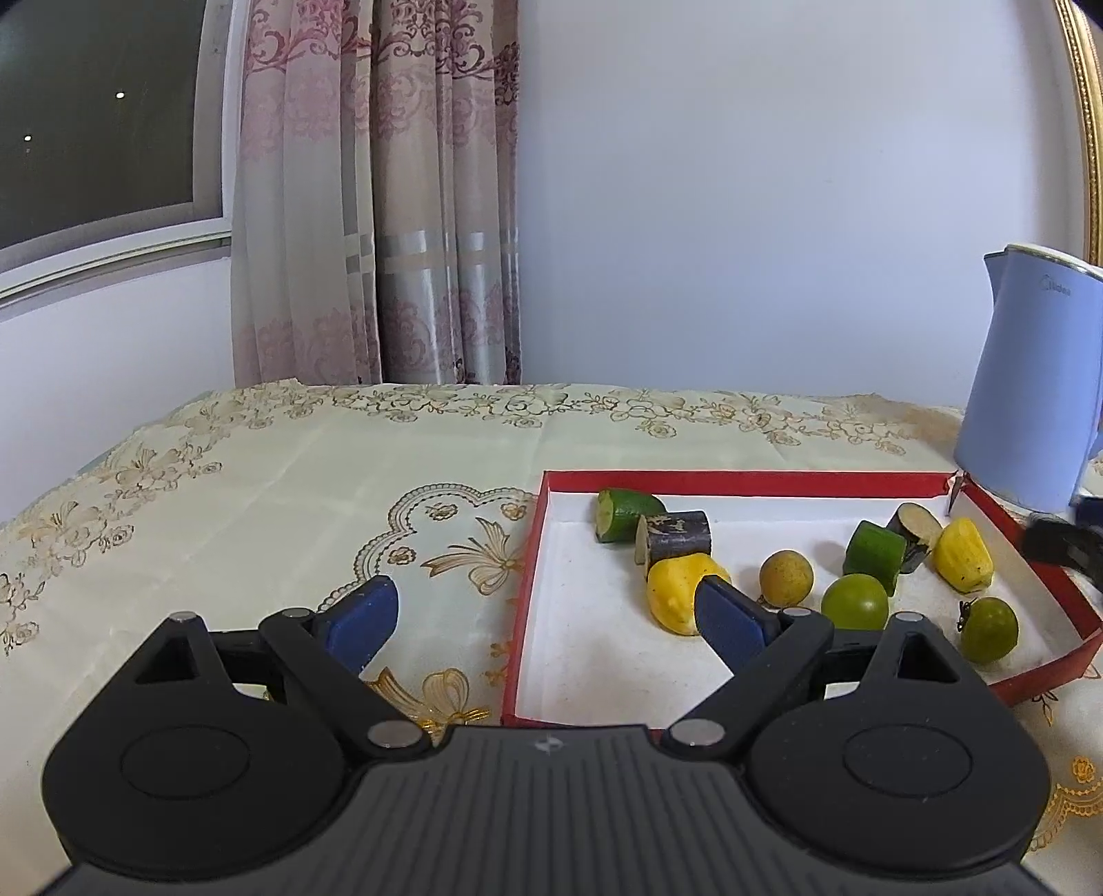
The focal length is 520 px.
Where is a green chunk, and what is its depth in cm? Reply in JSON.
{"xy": [624, 514], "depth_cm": 28.8}
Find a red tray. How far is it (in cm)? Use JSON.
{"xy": [745, 483], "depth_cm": 31.2}
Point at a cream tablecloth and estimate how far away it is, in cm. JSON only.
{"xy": [276, 483], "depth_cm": 36.8}
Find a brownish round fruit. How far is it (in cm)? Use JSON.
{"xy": [786, 577], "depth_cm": 23.0}
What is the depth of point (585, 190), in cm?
107.4
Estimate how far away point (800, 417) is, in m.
0.49
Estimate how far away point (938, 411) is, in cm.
51.1
